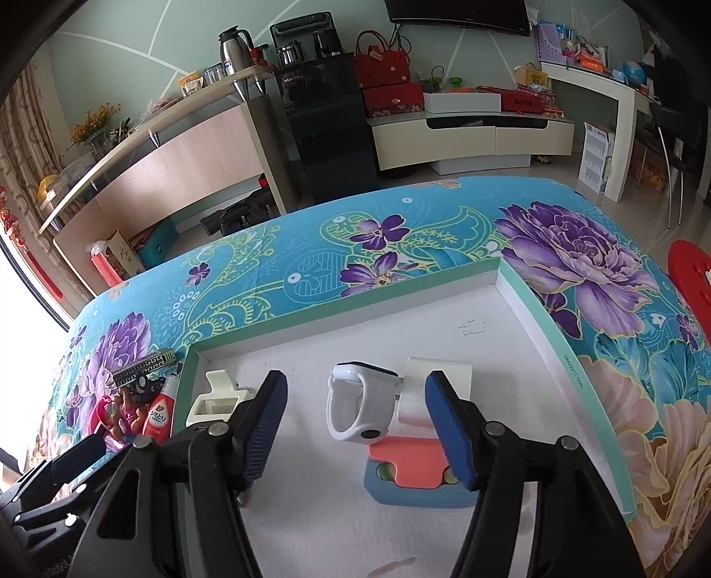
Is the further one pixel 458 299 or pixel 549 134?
pixel 549 134

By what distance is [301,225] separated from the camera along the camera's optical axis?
0.344 m

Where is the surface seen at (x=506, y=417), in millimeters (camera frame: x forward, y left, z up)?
(149, -101, -74)

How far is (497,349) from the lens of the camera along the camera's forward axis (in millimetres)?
183

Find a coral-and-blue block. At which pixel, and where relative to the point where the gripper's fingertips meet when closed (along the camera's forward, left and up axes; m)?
[413, 471], offset (-0.002, -0.032, -0.054)

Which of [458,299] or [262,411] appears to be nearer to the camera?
[262,411]

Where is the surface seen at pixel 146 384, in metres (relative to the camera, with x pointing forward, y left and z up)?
(0.201, 0.202, -0.076)

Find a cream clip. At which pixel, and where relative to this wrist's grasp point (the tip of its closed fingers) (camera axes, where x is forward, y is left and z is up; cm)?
(218, 400), offset (4.9, 10.3, -3.5)

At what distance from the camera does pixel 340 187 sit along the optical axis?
118.4 cm

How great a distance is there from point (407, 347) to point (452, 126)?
1.300m

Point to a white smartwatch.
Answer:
(356,409)

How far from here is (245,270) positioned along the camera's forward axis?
0.309m

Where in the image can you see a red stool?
(693,271)

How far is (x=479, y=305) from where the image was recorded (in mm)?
213

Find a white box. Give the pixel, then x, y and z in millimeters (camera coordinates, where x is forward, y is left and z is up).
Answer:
[414,393], at (149, -35, -50)

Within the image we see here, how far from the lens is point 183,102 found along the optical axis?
0.556m

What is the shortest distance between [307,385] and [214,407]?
0.076 meters

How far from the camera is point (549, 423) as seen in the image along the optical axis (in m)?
0.137

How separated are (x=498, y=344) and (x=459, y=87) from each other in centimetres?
163.2

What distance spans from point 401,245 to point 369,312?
0.322 feet

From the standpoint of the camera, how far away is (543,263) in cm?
22.3

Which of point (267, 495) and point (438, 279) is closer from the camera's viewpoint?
point (267, 495)
